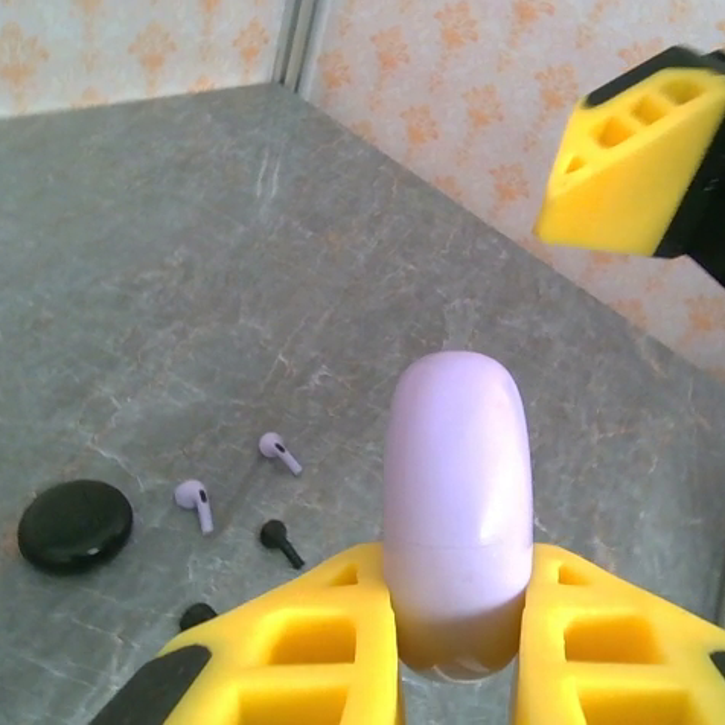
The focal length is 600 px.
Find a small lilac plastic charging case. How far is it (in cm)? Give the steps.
Position in the image: (459, 457)
Opposite edges: (458, 352), (458, 680)
Size in pixels = 680 - 352 = 328 px
Real size ≈ 4.4 cm
Depth = focal length × real size / size in pixels = 600 × 4.4 / 328 = 8.0 cm
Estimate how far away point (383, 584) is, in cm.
7.6
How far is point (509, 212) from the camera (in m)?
0.755
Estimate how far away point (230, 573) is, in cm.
32.2
